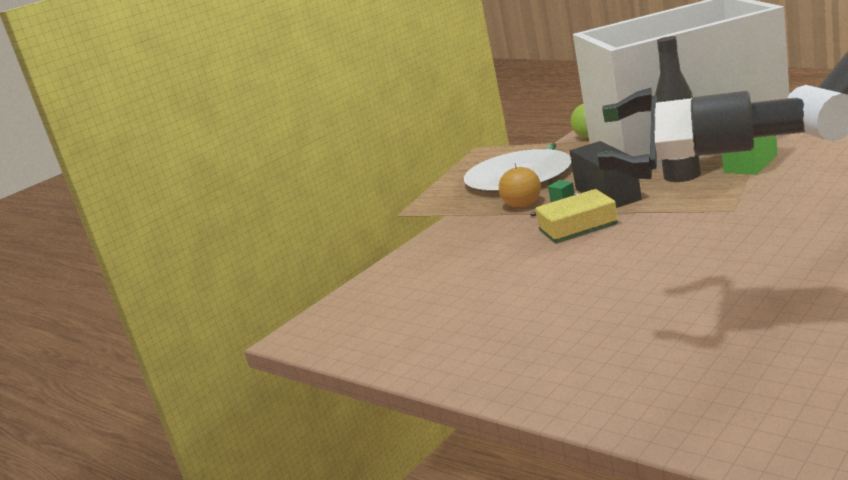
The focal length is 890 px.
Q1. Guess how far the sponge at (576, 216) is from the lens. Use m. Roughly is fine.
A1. Roughly 1.3 m from the viewpoint.

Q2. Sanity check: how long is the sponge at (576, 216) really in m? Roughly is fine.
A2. around 0.1 m

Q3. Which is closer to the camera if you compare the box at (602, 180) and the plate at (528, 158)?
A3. Should be the box.

